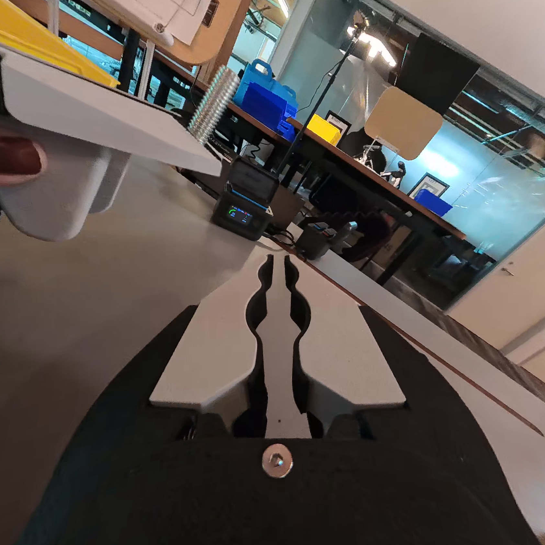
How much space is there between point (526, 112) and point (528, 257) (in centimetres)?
164.5

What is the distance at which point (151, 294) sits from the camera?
210 millimetres

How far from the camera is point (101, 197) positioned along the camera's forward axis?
0.13m

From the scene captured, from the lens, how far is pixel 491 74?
2.82 m

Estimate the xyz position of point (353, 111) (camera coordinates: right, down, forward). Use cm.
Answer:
(103.9, -204.4, 335.2)

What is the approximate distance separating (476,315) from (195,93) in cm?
417.6

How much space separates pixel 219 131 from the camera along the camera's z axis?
95.25 inches

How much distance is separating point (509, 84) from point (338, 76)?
73.10 inches

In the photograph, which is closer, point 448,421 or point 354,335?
point 448,421

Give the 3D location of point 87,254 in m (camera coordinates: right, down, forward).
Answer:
(-0.144, -0.014, 0.209)

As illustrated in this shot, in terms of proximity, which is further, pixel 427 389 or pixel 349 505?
pixel 427 389

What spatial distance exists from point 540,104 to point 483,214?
3.894 ft

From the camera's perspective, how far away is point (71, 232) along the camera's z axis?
4.17 inches

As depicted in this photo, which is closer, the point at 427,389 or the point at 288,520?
the point at 288,520

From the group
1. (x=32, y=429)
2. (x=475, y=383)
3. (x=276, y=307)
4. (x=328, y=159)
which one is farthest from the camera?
(x=328, y=159)

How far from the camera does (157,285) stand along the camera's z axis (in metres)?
0.22

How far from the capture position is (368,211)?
61.65 inches

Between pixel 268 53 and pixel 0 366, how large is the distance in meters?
4.58

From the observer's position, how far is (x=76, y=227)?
10.6cm

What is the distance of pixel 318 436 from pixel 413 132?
1.61 m

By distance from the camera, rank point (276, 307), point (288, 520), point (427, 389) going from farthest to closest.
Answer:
point (276, 307) > point (427, 389) > point (288, 520)

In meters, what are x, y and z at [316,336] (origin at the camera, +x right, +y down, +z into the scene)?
(0.014, 0.020, 0.082)

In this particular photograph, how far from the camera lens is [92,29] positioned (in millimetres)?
531
